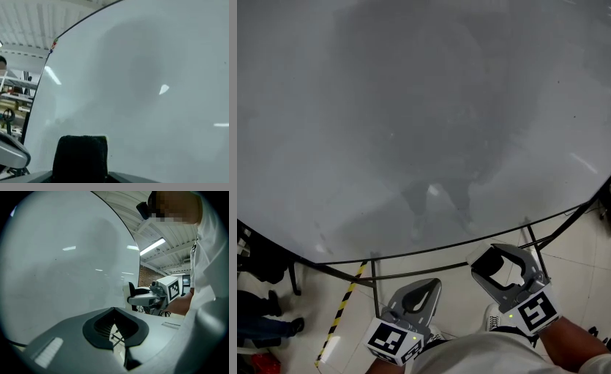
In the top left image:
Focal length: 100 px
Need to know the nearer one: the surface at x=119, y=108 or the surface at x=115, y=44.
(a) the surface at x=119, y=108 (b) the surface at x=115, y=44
(a) the surface at x=119, y=108

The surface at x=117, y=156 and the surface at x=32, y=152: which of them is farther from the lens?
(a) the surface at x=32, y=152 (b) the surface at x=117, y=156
(a) the surface at x=32, y=152

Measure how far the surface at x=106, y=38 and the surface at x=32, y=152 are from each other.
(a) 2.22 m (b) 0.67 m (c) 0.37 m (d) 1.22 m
(b) 0.67 m

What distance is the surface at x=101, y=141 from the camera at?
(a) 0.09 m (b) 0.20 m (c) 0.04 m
(a) 0.09 m

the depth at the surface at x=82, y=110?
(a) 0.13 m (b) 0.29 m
(b) 0.29 m

